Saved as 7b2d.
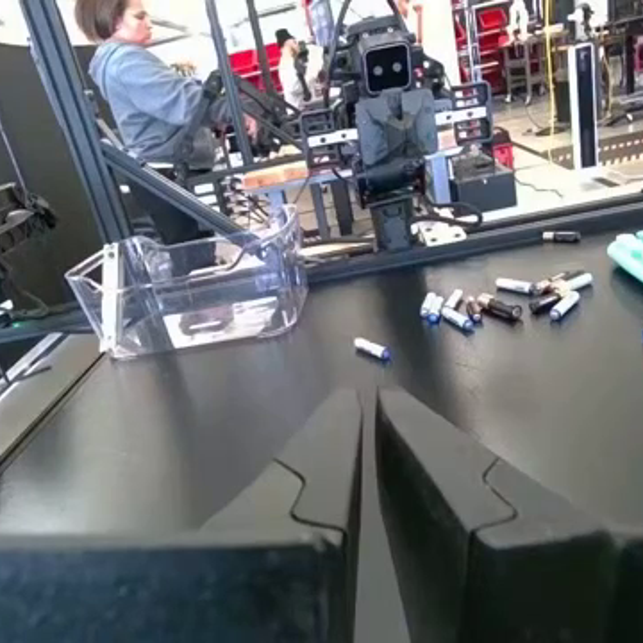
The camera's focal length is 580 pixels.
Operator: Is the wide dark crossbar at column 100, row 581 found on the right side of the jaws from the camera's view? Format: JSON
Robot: {"answer": false}
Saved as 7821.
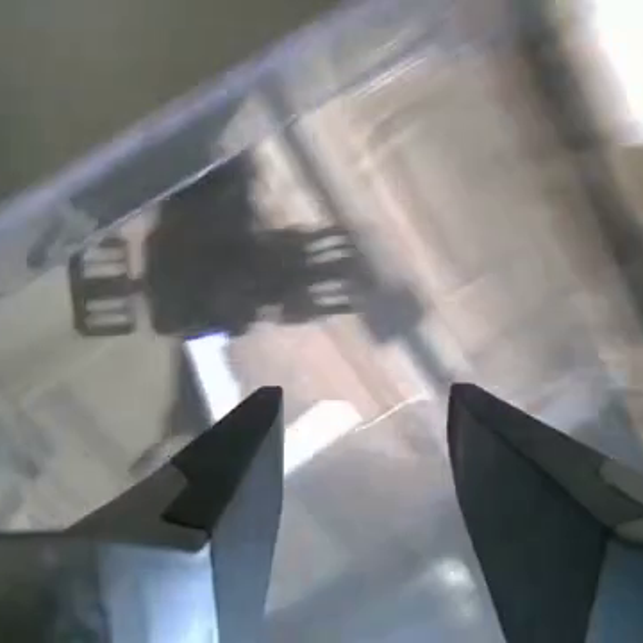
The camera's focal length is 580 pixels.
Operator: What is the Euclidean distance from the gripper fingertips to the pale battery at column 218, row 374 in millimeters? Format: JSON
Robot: {"answer_mm": 106}
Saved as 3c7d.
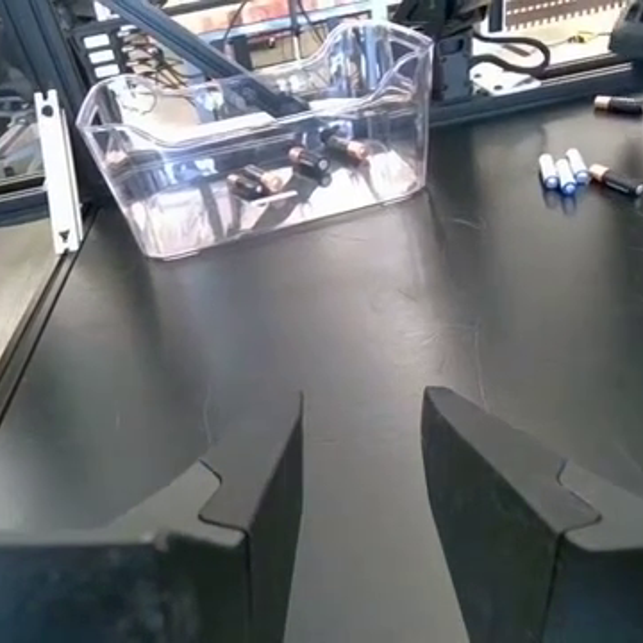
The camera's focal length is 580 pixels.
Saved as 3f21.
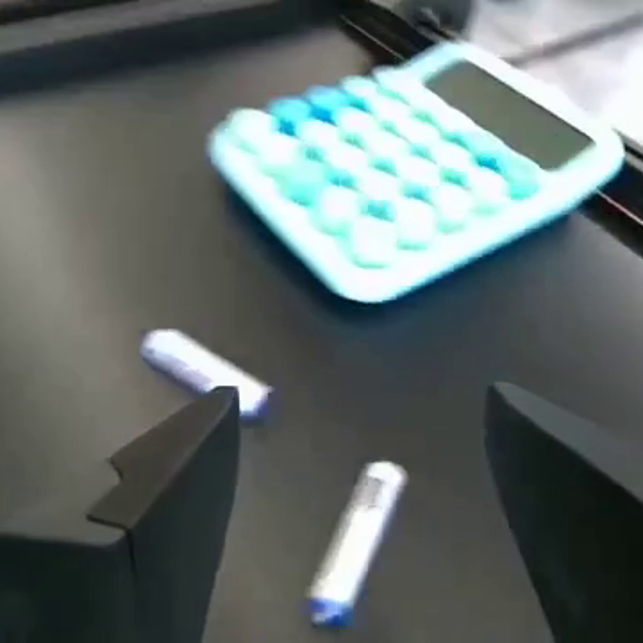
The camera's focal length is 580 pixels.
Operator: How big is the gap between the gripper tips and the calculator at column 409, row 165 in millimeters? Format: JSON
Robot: {"answer_mm": 164}
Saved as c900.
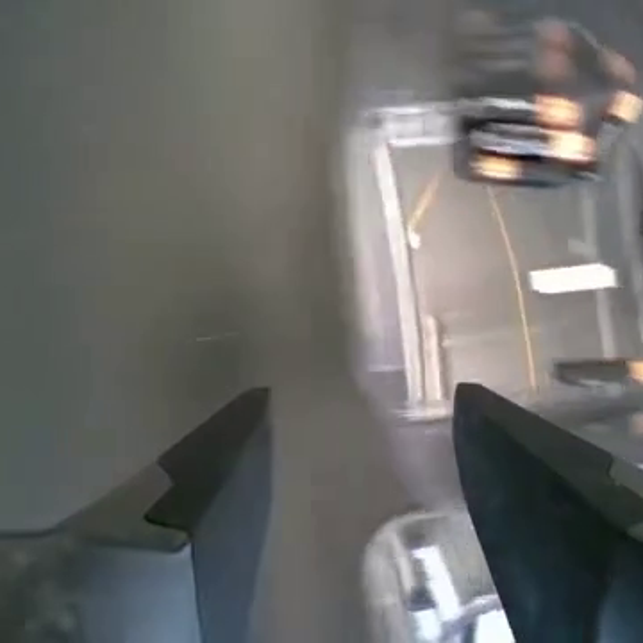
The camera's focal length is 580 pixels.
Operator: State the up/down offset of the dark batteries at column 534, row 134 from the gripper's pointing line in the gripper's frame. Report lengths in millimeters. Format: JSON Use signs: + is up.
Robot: {"up_mm": 43}
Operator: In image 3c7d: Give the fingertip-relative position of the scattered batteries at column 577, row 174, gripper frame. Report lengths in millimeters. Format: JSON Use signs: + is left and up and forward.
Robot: {"left_mm": -181, "up_mm": 10, "forward_mm": 330}
